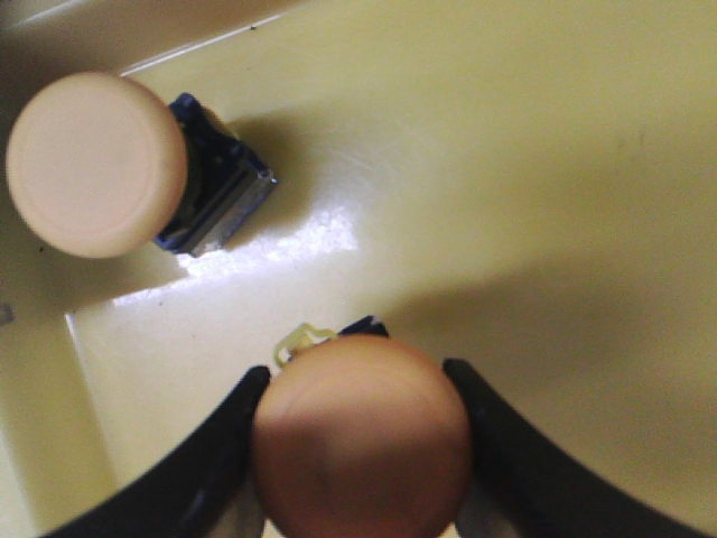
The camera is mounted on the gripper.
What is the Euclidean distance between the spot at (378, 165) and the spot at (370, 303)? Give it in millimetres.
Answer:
47 millimetres
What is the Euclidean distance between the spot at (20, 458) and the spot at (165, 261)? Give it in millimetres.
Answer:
76 millimetres
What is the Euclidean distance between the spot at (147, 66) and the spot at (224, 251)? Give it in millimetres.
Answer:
70 millimetres
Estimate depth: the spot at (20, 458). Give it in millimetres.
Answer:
176 millimetres
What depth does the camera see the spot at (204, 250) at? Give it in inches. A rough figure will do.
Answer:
7 inches
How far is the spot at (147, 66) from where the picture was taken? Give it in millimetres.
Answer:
194 millimetres
